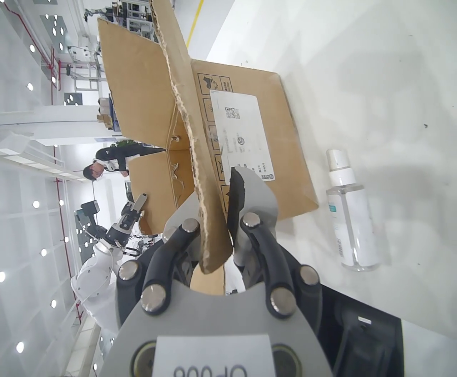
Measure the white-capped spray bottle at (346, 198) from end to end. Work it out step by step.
True span ≈ 14.0 cm
Edge pixels: (337, 149), (361, 270)
Span in pixels = √((361 - 337)² + (270 - 149)²) = 123 px
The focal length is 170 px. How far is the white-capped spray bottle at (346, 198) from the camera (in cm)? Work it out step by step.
Depth = focal length · true span / span in pixels = 170 · 14.0 / 123 = 19.3 cm
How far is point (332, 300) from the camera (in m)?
0.617
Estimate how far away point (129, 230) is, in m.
0.465
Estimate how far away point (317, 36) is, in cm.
21.5
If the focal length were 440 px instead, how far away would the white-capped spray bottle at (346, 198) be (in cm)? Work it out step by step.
Depth = focal length · true span / span in pixels = 440 · 14.0 / 123 = 50.1 cm
